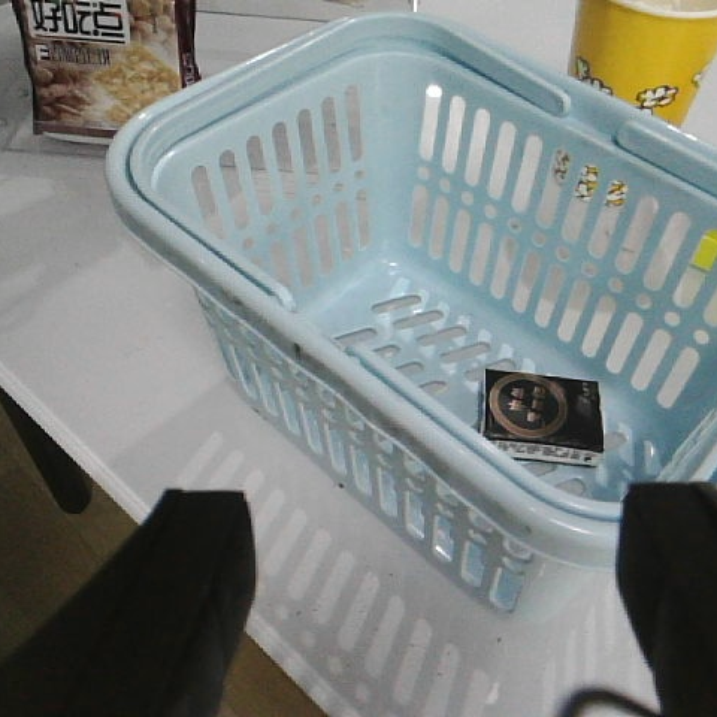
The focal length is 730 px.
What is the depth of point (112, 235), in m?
0.568
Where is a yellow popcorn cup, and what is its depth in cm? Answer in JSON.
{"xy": [643, 51], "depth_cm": 50.5}
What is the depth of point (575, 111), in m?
0.402
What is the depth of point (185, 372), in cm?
49.1
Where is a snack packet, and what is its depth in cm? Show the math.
Pixel: (102, 59)
Opposite edges: (29, 70), (197, 70)
Apparent size = 197 - 29 = 168 px
Physical size: about 13.2 cm
Distance = focal length * physical size / apparent size = 730 * 13.2 / 168 = 57.4 cm
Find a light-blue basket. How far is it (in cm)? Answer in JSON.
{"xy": [398, 208], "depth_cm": 52.3}
